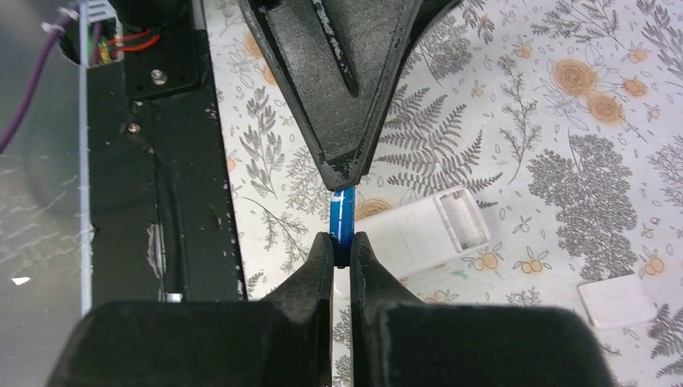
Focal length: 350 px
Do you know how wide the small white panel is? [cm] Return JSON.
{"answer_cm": 4.8}
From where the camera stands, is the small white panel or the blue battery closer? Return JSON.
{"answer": "blue battery"}
